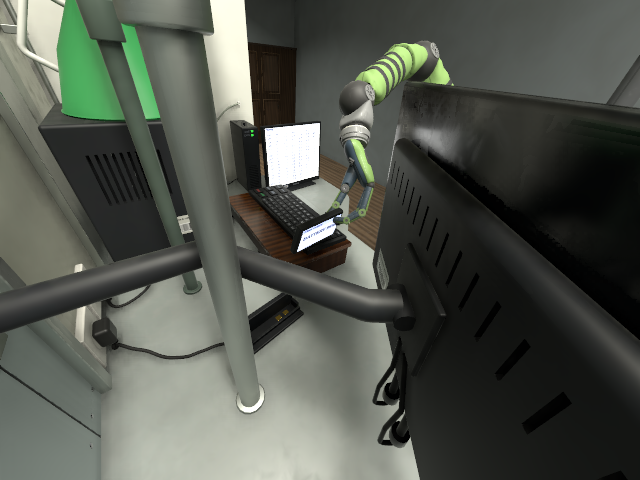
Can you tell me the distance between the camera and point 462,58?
2360 mm

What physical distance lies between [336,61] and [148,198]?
13.650 feet

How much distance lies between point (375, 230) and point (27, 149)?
247.1cm

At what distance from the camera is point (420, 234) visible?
0.751ft

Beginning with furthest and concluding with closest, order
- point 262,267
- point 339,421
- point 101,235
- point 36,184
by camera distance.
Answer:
1. point 101,235
2. point 36,184
3. point 339,421
4. point 262,267

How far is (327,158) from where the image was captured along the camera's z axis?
14.662 ft

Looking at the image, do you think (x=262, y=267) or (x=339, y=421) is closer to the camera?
(x=262, y=267)

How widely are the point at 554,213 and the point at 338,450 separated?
0.419 metres

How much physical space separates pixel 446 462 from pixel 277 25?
550.0 cm

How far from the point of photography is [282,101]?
469.7 cm

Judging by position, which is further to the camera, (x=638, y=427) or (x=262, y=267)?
(x=262, y=267)

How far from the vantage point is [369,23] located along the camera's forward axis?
3.053 metres

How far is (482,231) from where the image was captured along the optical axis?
14.0cm

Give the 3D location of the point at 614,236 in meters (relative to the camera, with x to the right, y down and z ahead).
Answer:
(0.111, -0.001, 0.091)

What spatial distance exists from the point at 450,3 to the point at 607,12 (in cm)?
121.8

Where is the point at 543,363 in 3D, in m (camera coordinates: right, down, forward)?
(0.090, 0.050, 0.097)

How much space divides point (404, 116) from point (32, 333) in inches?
21.56

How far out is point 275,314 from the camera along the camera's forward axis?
1.753 ft

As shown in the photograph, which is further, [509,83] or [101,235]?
[509,83]

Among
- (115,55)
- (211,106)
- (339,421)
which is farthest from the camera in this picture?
(339,421)

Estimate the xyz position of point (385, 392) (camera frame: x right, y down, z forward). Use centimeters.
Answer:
(8.8, 20.4, 32.3)

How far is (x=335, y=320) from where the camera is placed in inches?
21.40

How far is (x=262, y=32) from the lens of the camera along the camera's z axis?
4011mm
